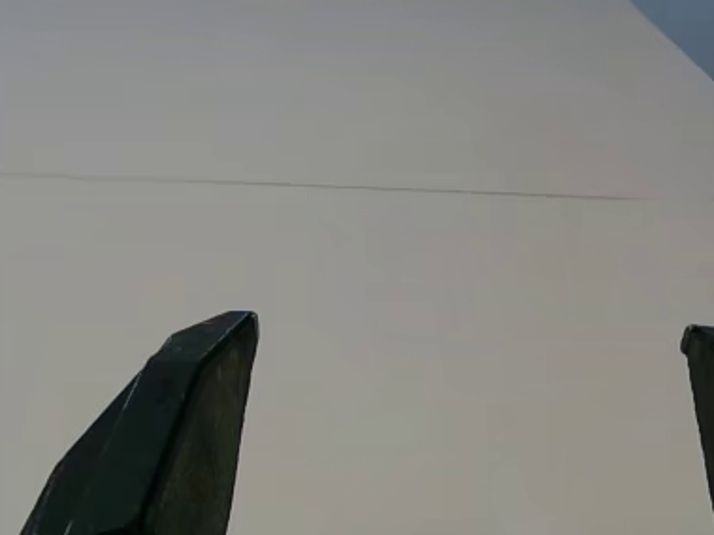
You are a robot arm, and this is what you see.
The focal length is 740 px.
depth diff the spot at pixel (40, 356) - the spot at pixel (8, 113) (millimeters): -182
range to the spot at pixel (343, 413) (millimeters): 244
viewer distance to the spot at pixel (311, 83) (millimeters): 487
